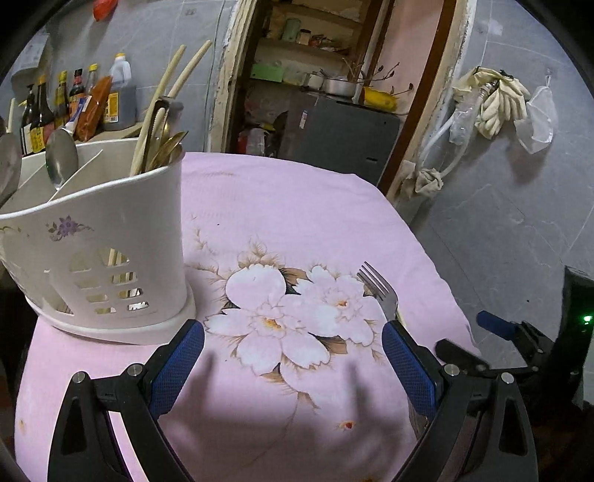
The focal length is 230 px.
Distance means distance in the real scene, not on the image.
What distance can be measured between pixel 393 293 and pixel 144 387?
241mm

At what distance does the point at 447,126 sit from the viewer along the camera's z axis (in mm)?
513

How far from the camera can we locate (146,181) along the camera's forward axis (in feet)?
0.226

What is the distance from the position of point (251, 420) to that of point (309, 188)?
0.325 meters

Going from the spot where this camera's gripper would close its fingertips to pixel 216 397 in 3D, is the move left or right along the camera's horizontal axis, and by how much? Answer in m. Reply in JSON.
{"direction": "left", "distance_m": 0.050}

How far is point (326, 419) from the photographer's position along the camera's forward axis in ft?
0.412

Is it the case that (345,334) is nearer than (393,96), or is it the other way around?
(345,334)

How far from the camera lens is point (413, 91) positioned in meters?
0.853

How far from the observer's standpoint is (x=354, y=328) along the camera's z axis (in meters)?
0.189

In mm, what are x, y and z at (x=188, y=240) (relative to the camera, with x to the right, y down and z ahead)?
(-107, -18, 215)

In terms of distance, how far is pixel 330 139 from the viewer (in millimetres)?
1009

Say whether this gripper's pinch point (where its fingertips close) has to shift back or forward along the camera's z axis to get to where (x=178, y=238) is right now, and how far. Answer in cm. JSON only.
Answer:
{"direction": "back", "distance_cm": 2.0}

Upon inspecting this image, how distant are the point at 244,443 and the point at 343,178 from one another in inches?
17.25

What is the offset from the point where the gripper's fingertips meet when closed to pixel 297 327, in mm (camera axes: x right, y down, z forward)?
(3, 21, 47)

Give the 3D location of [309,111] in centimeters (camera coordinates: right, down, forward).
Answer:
(7.7, -70.3, 93.1)

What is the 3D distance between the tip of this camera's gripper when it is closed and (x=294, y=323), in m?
0.052

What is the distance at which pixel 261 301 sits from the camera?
0.620 feet

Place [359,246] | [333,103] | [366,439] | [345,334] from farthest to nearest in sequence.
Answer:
[333,103]
[359,246]
[345,334]
[366,439]

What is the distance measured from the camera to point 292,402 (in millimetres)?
132

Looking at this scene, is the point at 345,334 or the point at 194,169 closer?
the point at 345,334

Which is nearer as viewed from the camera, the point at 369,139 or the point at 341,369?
the point at 341,369

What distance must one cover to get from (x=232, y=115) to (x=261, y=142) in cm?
88.4

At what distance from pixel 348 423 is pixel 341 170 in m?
1.203

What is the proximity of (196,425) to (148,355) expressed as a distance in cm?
6.3

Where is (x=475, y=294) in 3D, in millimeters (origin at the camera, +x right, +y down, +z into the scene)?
(593, 117, 562)

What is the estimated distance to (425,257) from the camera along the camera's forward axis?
31.4cm

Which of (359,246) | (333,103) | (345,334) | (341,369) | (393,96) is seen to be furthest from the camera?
(393,96)
